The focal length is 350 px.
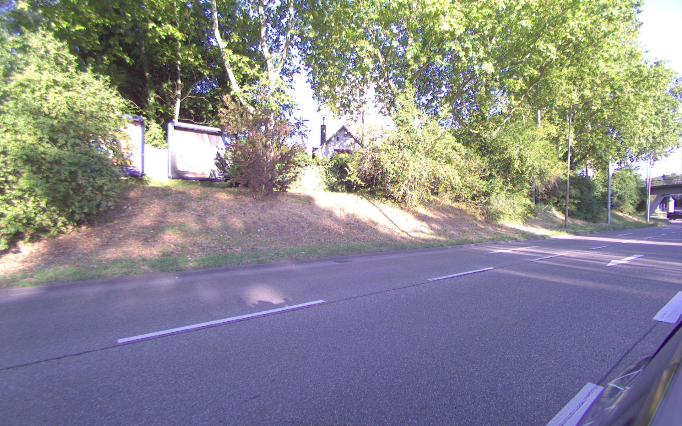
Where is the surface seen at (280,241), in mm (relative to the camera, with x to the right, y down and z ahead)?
(-1981, 1114, 12377)

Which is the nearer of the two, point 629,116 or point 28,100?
point 28,100

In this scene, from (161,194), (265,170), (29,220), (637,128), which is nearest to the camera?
(29,220)

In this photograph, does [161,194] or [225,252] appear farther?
[161,194]

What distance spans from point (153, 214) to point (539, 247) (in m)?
15.3

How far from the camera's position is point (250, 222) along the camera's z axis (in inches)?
536

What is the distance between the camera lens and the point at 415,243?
1452cm

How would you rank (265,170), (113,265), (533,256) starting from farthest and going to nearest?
(265,170) > (533,256) > (113,265)

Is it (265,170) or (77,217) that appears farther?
(265,170)

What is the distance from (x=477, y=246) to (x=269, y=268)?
9943mm

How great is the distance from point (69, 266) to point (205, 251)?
328 centimetres

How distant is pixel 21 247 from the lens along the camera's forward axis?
340 inches

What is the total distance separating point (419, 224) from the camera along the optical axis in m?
19.0

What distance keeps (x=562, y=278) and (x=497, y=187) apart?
17973 millimetres

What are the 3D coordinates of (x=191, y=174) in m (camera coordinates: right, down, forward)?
(-7.90, -1.83, 19.22)

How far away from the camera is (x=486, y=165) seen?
1030 inches

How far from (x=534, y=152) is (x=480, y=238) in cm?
1035

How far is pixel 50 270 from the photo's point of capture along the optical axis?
7.37 metres

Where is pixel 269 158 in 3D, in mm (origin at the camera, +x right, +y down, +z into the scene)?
(-2990, -2135, 15621)

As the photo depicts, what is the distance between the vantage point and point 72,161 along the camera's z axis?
29.0 feet

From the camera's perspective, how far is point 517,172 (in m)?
25.9

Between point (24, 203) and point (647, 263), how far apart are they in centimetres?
1663

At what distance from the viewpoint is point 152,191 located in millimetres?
13775
